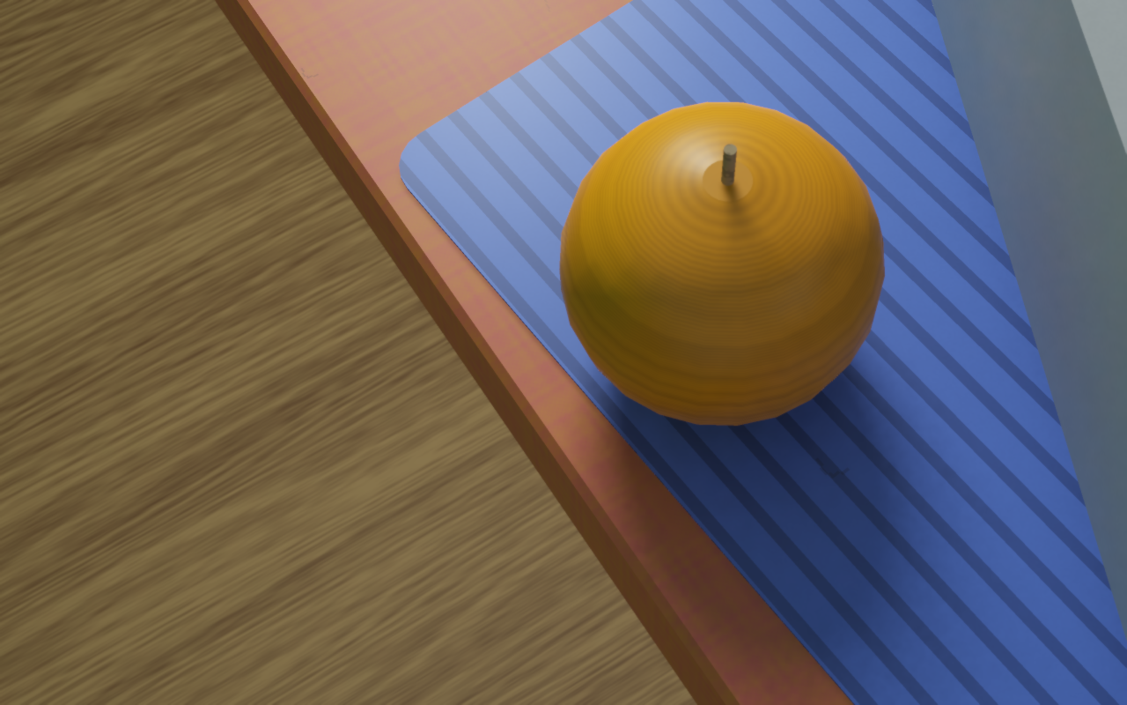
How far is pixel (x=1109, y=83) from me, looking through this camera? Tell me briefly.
12.1 inches or so.
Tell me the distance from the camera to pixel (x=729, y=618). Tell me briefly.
13.4 inches or so.
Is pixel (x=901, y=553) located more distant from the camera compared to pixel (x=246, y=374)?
no
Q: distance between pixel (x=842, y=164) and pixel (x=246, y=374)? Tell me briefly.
Roughly 39.4 inches.
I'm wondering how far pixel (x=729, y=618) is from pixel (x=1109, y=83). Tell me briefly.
Approximately 5.1 inches.
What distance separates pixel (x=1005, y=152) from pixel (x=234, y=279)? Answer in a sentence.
I get 40.1 inches.
